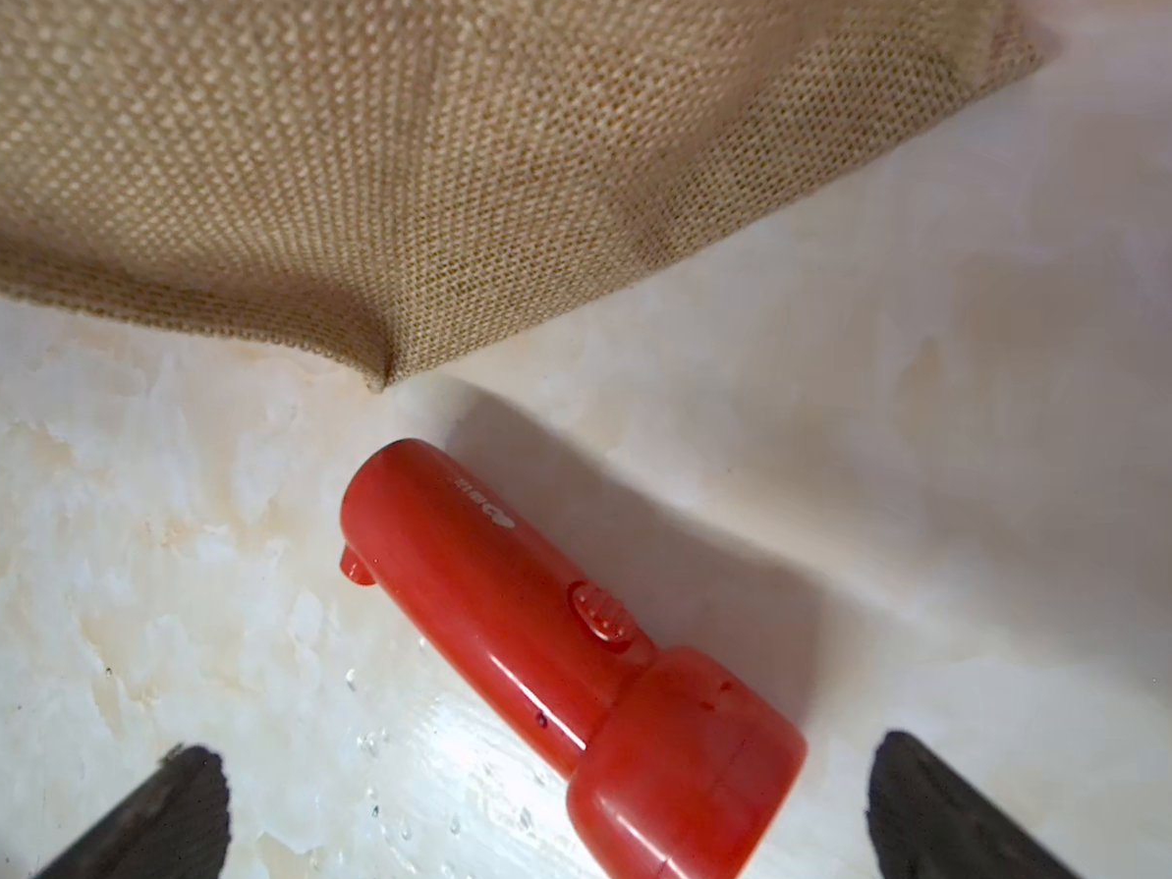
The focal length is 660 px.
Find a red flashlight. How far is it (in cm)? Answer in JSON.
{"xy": [679, 756], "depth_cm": 12.4}
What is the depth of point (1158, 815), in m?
0.124
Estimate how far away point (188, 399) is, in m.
0.259
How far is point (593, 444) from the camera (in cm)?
18.1
